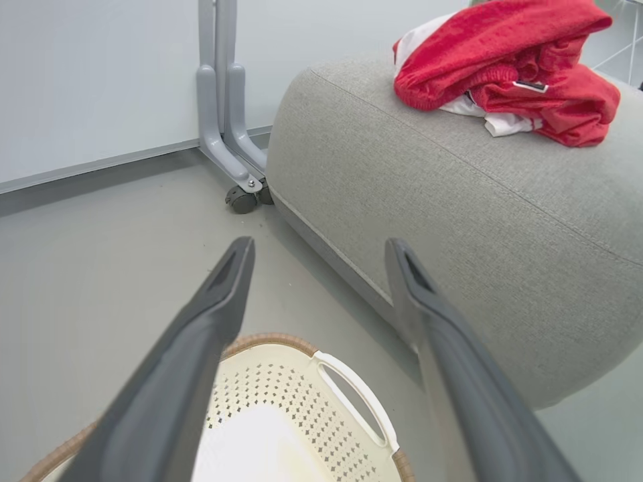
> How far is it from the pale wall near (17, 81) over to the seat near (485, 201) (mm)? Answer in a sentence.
Between the pale wall near (17, 81) and the seat near (485, 201), the distance is 649 mm.
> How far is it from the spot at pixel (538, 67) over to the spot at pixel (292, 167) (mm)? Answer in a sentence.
Between the spot at pixel (538, 67) and the spot at pixel (292, 167), the distance is 337 mm.
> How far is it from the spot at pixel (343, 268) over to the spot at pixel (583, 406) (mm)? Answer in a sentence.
Between the spot at pixel (343, 268) and the spot at pixel (583, 406), the distance is 466 mm.
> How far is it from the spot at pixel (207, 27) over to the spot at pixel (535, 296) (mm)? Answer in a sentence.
Between the spot at pixel (207, 27) and the spot at pixel (535, 296), the distance is 669 mm.
